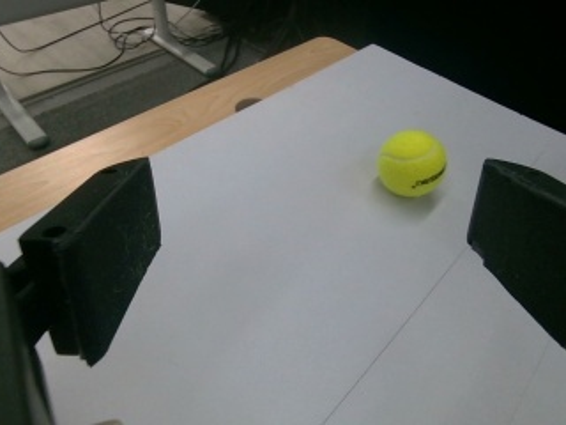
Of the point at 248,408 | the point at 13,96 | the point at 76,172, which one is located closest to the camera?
the point at 248,408

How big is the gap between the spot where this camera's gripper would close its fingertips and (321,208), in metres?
0.272

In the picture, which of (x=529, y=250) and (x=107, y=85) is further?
(x=107, y=85)

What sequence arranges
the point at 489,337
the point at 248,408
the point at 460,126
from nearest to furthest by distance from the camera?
the point at 248,408, the point at 489,337, the point at 460,126

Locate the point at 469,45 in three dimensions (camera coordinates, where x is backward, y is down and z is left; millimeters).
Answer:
(-1095, -485, -541)

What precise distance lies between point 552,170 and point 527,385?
0.918 ft

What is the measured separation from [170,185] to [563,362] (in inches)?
14.64

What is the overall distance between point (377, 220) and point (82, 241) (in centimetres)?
33.0

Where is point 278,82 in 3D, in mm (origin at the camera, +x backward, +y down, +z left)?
(-567, -192, 6)

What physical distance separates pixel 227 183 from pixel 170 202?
0.194ft

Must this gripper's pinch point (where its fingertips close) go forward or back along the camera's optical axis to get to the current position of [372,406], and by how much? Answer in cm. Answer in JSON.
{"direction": "forward", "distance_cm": 15.1}

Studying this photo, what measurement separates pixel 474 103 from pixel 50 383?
571 millimetres

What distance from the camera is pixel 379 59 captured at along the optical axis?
594 millimetres

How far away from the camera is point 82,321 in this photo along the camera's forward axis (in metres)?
0.071

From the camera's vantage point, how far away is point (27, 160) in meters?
1.356

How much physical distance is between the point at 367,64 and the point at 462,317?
41.2cm

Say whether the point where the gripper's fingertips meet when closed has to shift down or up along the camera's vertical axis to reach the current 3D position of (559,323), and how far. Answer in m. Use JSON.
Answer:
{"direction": "down", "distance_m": 0.026}

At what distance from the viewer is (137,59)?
6.109 feet

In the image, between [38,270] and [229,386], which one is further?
[229,386]

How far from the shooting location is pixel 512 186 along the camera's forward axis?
0.276ft

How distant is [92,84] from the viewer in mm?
1700

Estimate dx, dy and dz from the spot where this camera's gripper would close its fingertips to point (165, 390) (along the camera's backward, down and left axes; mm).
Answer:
(-150, 124, 85)

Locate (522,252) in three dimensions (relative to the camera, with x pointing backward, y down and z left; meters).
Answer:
(-0.082, 0.009, -0.052)

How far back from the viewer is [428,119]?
1.631 feet

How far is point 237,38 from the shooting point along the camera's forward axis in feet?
6.645

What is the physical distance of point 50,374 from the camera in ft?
0.861

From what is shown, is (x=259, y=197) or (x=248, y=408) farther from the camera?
(x=259, y=197)
